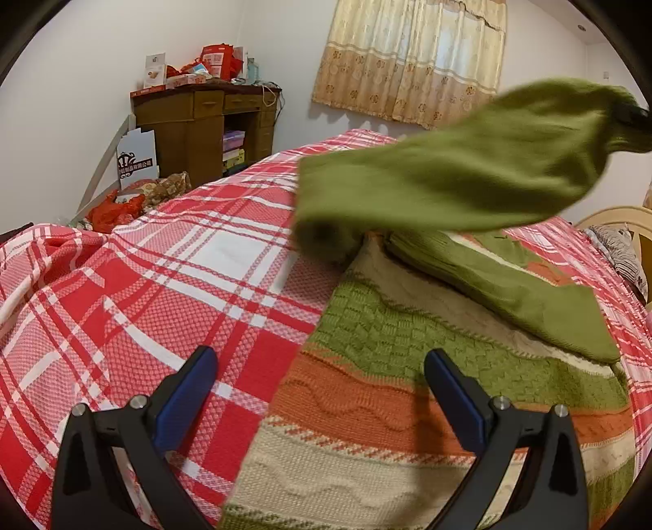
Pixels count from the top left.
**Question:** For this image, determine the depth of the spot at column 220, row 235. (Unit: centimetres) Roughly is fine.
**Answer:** 18 centimetres

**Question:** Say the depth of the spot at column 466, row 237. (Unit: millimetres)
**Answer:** 268 millimetres

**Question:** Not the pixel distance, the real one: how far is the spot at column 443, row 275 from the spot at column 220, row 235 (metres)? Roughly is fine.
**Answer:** 0.17 metres

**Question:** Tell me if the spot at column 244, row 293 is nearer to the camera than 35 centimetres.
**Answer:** Yes

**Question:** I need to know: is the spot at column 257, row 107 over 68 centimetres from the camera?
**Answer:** Yes

